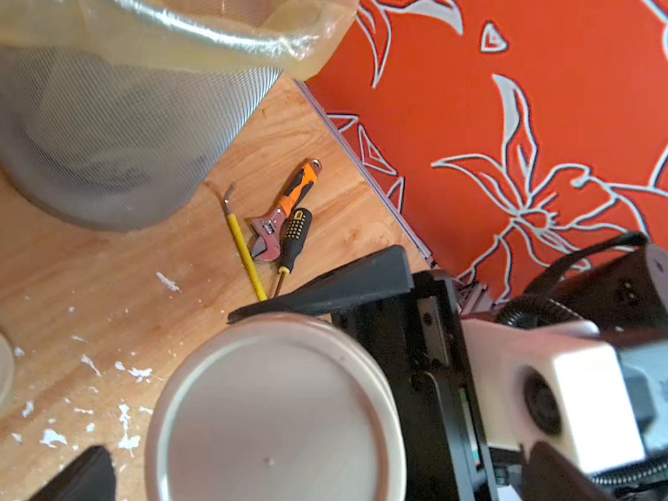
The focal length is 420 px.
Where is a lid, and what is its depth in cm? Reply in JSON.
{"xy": [277, 464], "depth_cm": 11.5}
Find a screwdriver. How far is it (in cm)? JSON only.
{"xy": [297, 224], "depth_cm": 55.2}
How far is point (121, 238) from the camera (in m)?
0.44
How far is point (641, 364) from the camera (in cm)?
12.6
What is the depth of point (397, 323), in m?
0.19
